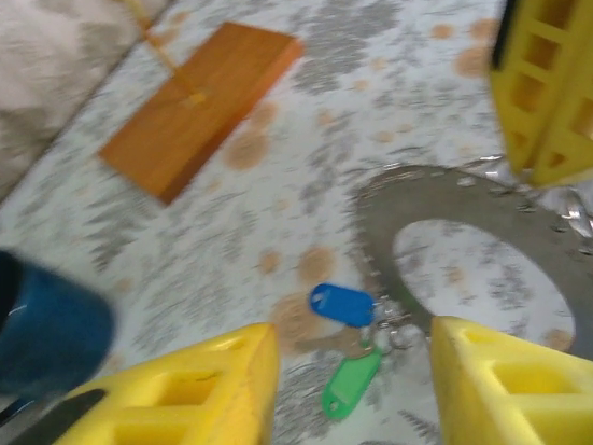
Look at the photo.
For the longest reach from an image edge to the dark blue mug, should the arm enter from the right or left edge?

right

If the camera pans left, does the dark blue mug leave the frame earlier or later than whatever is at the centre right now?

later

Reading the photo row by row from the bottom, which of the blue tag near (339, 304) or the green tag near (351, 379) would you reach first?

the green tag

